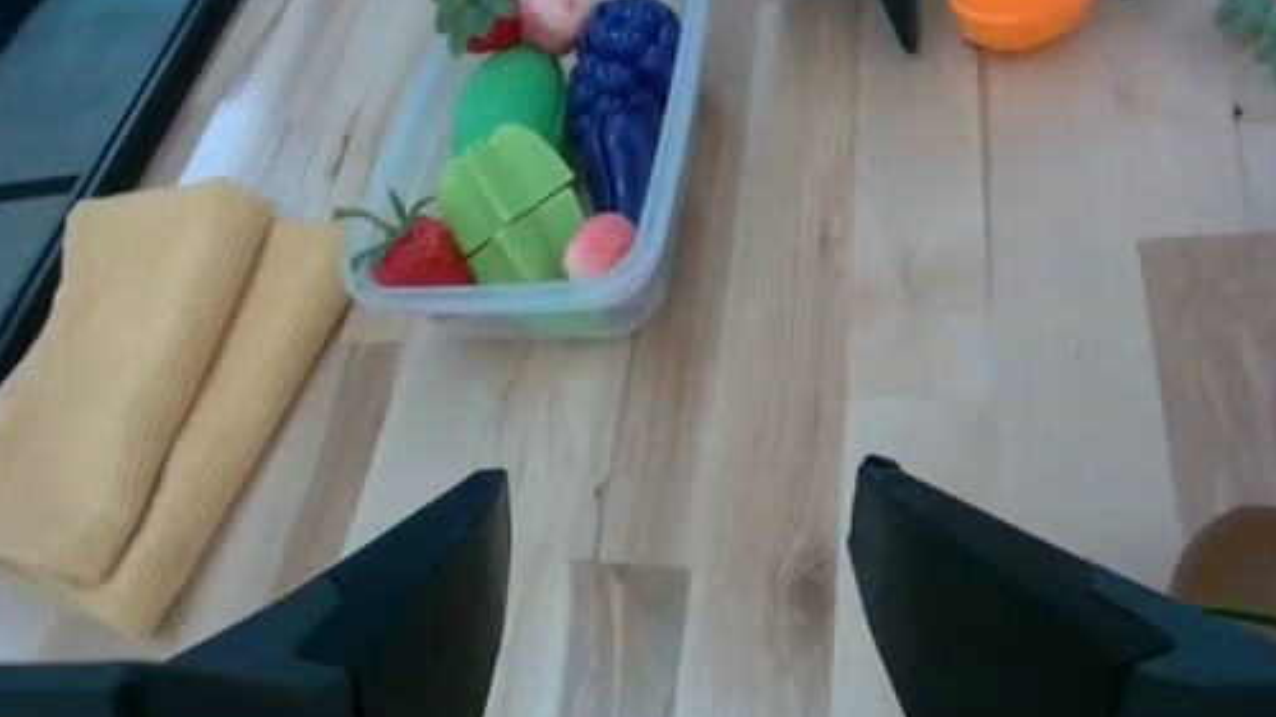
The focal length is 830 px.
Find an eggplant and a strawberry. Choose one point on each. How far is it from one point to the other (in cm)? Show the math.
Eggplant: pixel (621, 144), depth ≈ 30.3 cm
Strawberry: pixel (417, 258), depth ≈ 28.5 cm
Difference across the image ≈ 8.3 cm
Depth difference = 30.3 − 28.5 = 1.8 cm
Total distance = √(difference across the image² + depth difference²) = √(8.3² + 1.8²) = 8.5 cm
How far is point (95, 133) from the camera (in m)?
2.267
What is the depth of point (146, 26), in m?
2.487
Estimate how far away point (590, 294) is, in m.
0.256
